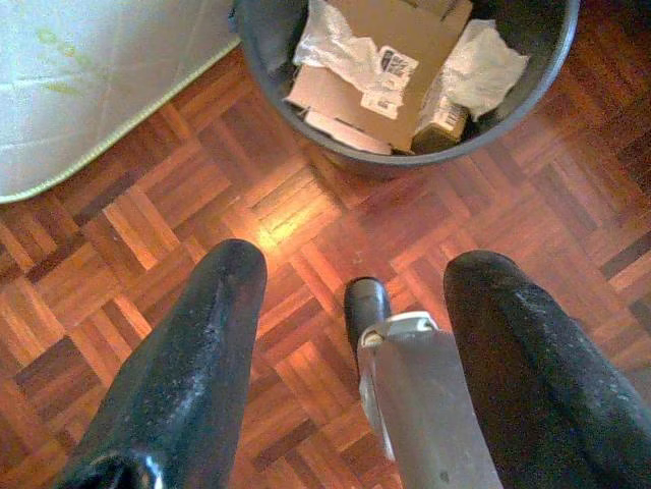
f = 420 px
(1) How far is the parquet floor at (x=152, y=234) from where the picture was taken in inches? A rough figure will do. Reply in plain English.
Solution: The depth of the parquet floor at (x=152, y=234) is 25 in.
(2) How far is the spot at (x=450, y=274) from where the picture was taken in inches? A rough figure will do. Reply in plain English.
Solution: The depth of the spot at (x=450, y=274) is 4 in.
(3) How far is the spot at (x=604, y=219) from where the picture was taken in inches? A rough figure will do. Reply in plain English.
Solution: The depth of the spot at (x=604, y=219) is 24 in.
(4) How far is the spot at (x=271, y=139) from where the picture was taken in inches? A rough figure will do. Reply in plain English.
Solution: The depth of the spot at (x=271, y=139) is 25 in.
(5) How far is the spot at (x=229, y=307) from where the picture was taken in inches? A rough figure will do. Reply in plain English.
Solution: The depth of the spot at (x=229, y=307) is 3 in.
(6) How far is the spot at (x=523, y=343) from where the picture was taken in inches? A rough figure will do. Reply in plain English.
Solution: The depth of the spot at (x=523, y=343) is 3 in.
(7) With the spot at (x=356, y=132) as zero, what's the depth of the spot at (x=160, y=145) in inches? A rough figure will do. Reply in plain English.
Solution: Along the optical axis, the spot at (x=160, y=145) is offset behind the spot at (x=356, y=132) by 7 in.
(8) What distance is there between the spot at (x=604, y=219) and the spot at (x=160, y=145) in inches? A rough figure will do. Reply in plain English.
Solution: The segment joining the spot at (x=604, y=219) and the spot at (x=160, y=145) has a length of 27 in.
